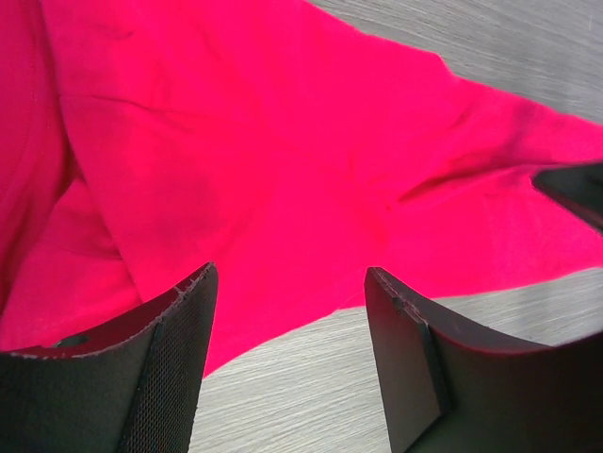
So which is further, the spot at (447, 63) or the spot at (273, 34)?
Answer:
the spot at (447, 63)
What's the camera depth reading for the spot at (140, 71)? A rough figure will do.
Answer:
roughly 0.18 m
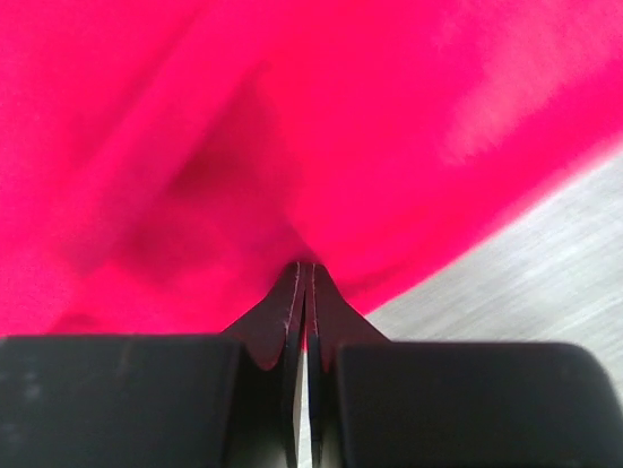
So which is further, the spot at (156, 6) or the spot at (218, 320)?
Answer:
the spot at (218, 320)
What's the camera depth reading for the spot at (329, 198)? A rough figure will do.
Answer:
roughly 0.14 m
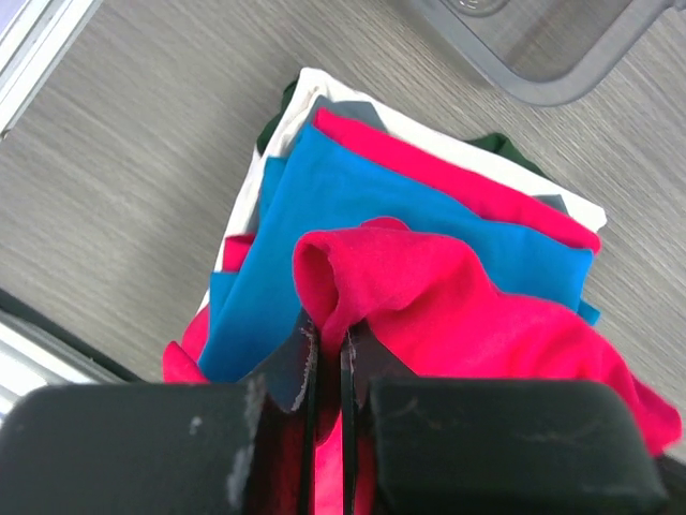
What's the camera depth reading for the spot at (30, 72)? A rough figure will do.
Answer:
roughly 0.28 m
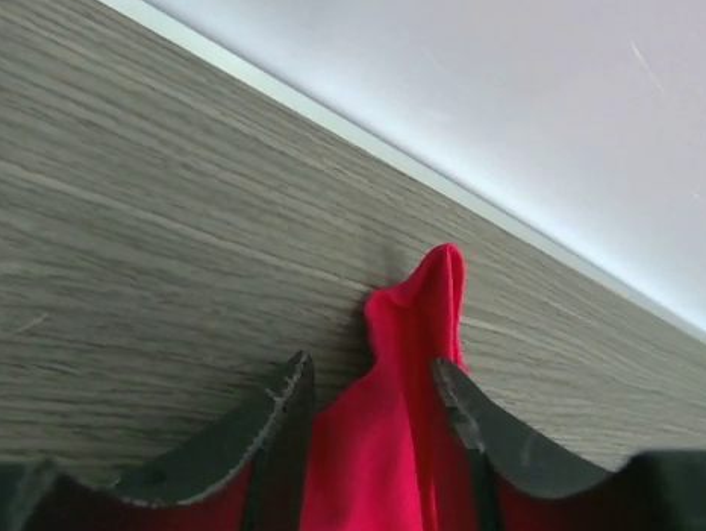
What's the camera depth reading for the spot at (417, 398)? A rough figure will do.
Answer:
roughly 0.16 m
